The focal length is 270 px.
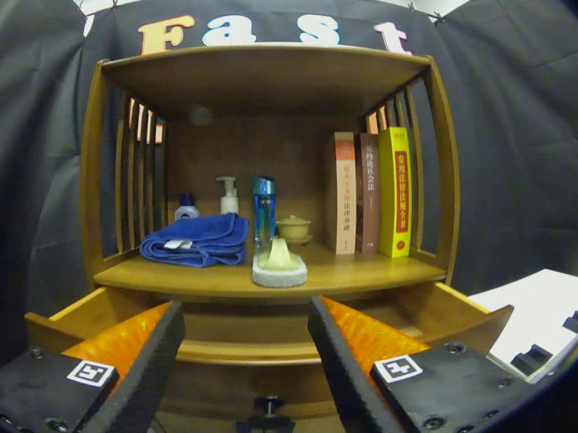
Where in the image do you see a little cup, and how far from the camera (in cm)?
(294, 229), 63.3 cm

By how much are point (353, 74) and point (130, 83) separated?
1.412 feet

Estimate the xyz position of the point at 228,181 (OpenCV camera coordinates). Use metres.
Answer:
(-0.147, -0.099, 0.653)

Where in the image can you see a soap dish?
(280, 269)

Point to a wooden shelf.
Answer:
(351, 274)

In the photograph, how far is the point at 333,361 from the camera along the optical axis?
9.7 centimetres

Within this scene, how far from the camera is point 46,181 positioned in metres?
0.735

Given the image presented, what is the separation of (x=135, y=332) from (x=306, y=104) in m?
0.638

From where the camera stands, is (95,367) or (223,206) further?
(223,206)

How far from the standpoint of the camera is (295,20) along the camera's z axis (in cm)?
99.4

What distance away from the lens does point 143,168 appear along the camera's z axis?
0.519 meters

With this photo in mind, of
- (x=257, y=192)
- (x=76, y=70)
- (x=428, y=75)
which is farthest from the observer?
(x=76, y=70)

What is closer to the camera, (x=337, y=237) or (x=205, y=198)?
(x=337, y=237)

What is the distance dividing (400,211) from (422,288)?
17.2cm

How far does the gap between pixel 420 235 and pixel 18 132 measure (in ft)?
4.249

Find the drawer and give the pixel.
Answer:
(252, 341)

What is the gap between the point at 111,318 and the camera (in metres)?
0.324

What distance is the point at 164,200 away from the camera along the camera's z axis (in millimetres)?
654

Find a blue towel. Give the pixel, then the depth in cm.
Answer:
(197, 240), 46.1 cm

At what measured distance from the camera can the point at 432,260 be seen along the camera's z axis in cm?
42.0

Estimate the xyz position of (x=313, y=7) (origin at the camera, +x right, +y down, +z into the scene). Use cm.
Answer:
(19.5, -120.8, 99.1)

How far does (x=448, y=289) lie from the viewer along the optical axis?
1.134 ft
